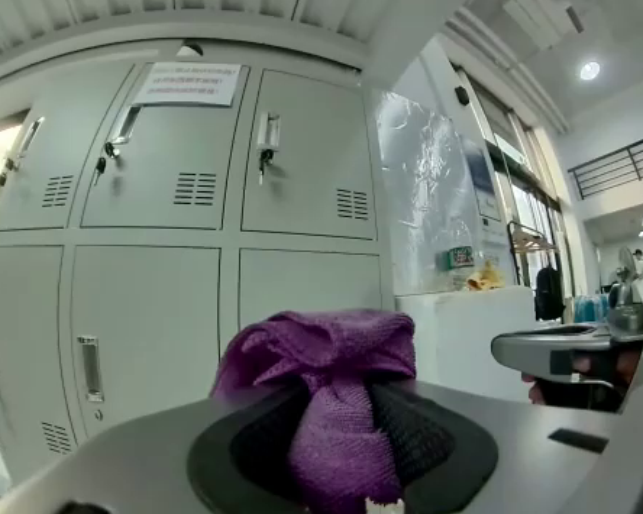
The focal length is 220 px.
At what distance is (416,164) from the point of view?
596 millimetres

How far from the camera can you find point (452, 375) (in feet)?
1.141

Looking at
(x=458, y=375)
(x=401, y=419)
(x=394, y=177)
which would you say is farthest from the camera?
(x=394, y=177)

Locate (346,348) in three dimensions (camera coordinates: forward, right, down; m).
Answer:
(0.078, 0.009, 0.034)

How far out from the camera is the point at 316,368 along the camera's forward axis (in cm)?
8.0

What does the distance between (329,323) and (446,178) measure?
742 mm

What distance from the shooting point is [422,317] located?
388mm

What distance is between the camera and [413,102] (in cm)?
66.7

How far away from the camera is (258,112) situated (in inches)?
15.82

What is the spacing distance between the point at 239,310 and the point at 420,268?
0.435 m

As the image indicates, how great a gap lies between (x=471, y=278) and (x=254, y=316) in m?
0.478

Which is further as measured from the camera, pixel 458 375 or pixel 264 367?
pixel 458 375

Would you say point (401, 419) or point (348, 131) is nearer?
point (401, 419)

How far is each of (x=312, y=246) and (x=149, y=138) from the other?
368mm

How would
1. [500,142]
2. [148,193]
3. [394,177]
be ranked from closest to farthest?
[148,193] → [394,177] → [500,142]

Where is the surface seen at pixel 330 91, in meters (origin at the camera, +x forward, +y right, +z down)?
(0.474, 0.019, -0.410)

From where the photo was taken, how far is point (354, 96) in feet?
1.629

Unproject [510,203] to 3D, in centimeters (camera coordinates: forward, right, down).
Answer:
(212.5, 229.6, -69.4)

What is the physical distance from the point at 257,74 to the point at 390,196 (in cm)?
43.5

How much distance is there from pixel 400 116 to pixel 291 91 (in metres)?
0.377

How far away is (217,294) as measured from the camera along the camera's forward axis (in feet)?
1.052

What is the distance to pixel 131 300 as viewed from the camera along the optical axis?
27.4 centimetres

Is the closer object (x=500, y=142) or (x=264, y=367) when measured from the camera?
(x=264, y=367)
